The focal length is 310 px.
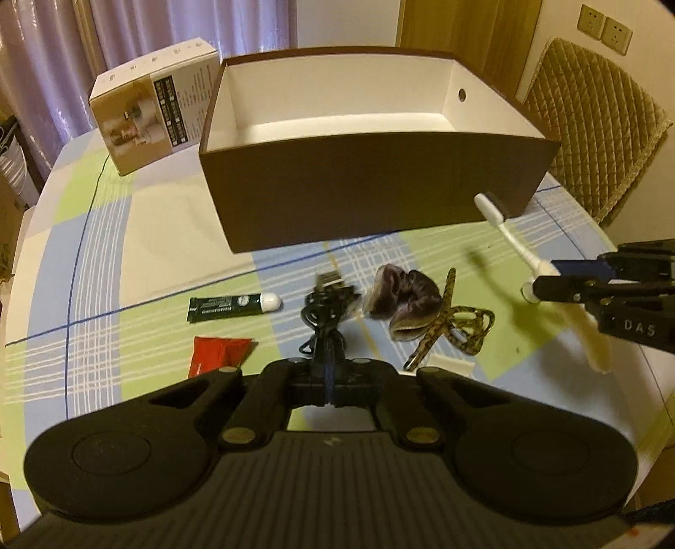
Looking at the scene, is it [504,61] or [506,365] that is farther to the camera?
[504,61]

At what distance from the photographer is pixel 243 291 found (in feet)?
0.89

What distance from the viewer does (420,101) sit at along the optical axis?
44.0 centimetres

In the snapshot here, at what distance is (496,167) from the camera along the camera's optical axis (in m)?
0.26

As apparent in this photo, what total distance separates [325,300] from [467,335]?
0.486ft

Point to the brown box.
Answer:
(371,186)

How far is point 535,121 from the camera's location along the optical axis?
0.884 feet

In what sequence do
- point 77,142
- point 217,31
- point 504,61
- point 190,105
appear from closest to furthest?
point 190,105
point 77,142
point 504,61
point 217,31

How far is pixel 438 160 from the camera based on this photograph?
24.1cm

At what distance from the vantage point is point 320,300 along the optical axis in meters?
0.16

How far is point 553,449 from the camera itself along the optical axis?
4.6 centimetres

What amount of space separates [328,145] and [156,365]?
0.22 meters

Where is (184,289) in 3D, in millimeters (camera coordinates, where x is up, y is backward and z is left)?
(-19, -270, 137)

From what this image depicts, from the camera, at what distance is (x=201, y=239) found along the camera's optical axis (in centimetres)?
30.4

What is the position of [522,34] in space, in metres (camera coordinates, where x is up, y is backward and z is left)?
(0.695, -0.606, -0.566)

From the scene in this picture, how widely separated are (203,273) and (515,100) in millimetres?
399

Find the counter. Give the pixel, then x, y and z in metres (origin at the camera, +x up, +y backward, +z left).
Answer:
(127, 254), at (0.017, -0.291, 0.223)

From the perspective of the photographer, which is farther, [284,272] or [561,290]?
[284,272]

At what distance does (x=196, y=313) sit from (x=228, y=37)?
4.409 ft
